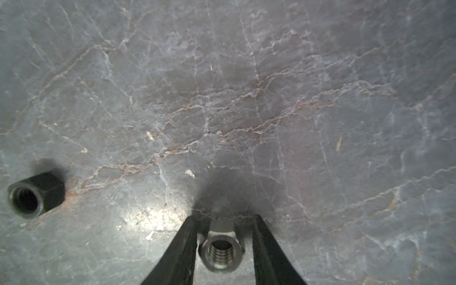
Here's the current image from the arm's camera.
Question: How do I get the silver nut seen at x=220, y=249 to the location of the small black nut seen at x=37, y=194? Answer in camera directions: left/right, up/down, forward/back. Report lengths in cm.
Answer: Left: 10.0 centimeters, up: 3.4 centimeters, back: 0.8 centimeters

Question: Considering only width, is the silver nut seen at x=220, y=249 too wide to pass between fingers opened to 4.8 centimeters? (Y/N)
Answer: N

